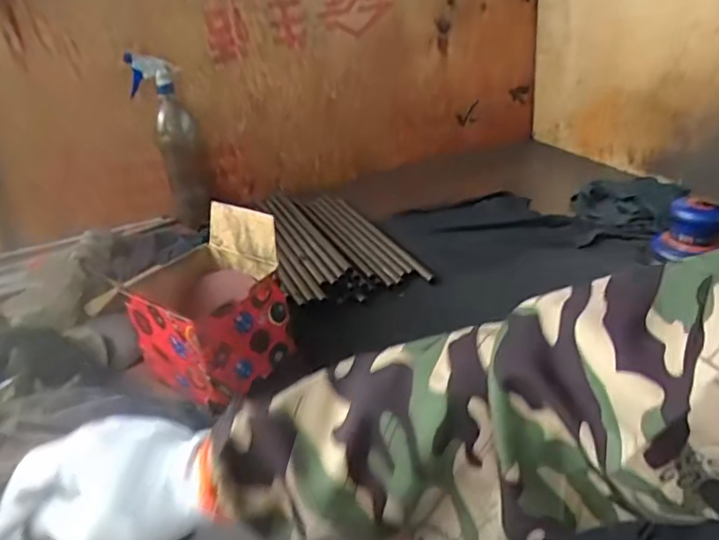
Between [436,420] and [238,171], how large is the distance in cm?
83.9

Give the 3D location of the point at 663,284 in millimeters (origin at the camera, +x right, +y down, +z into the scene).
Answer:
(160, 8, 302)

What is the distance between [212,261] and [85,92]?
0.45 metres

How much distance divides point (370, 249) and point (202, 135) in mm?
399

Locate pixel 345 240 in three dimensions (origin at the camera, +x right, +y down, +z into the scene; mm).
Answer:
(-21, -46, 889)

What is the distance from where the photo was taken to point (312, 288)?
757 millimetres

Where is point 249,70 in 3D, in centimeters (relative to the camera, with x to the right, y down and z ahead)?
(-19.4, -35.3, 101.3)

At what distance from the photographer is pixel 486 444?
0.33m

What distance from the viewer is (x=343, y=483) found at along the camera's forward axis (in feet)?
1.07

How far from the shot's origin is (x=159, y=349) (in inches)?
24.81

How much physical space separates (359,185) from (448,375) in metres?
0.82

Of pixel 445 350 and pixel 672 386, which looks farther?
pixel 445 350

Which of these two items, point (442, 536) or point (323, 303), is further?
point (323, 303)

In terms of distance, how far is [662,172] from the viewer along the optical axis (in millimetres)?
943

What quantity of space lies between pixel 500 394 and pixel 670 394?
86 mm

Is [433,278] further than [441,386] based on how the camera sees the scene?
Yes

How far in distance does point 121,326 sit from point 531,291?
0.57 meters

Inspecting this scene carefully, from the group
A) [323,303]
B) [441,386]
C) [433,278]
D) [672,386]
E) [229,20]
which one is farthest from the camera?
[229,20]

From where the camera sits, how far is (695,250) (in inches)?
29.78

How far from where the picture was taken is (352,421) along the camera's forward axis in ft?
1.14

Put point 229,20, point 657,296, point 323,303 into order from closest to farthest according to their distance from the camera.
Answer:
point 657,296 → point 323,303 → point 229,20

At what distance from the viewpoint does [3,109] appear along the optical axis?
0.93m

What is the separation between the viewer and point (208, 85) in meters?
1.01
